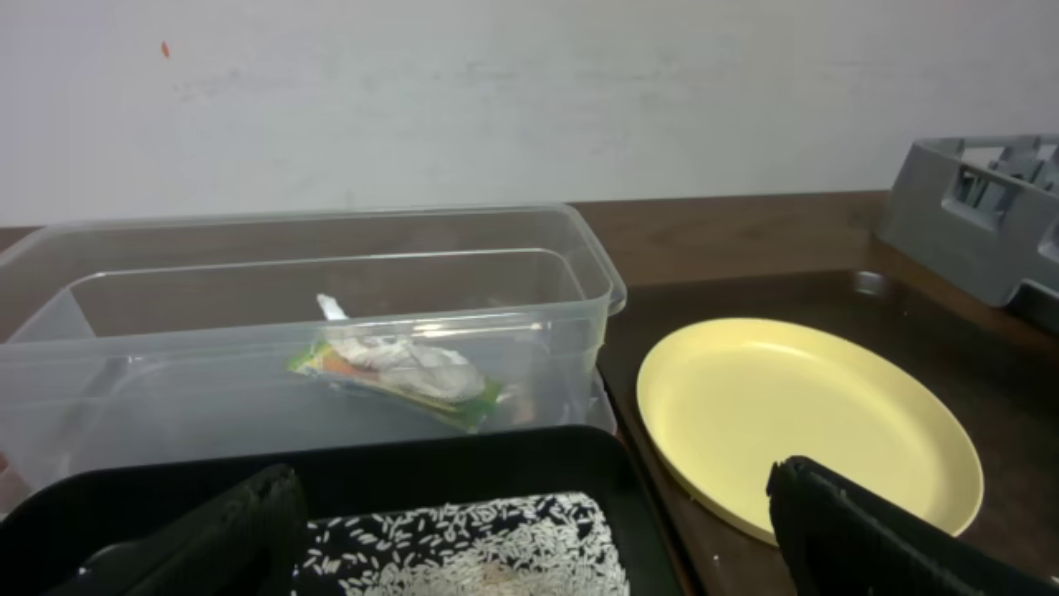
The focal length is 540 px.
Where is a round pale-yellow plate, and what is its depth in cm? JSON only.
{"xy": [763, 391], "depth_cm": 35.2}
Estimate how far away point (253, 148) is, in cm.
53.0
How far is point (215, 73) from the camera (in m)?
0.49
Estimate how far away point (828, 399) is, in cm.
34.7
